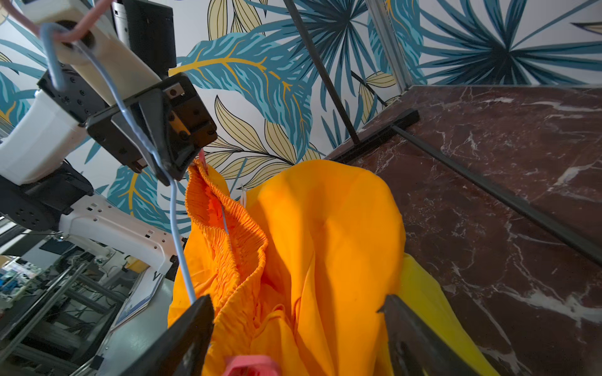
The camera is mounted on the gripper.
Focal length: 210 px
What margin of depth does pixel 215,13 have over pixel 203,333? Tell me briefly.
Seen from the camera, pixel 215,13 lies further off than pixel 203,333 by about 473 mm.
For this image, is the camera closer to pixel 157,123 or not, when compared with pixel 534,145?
yes
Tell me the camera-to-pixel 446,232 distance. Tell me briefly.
The distance between the lens and pixel 446,232 is 305 mm.
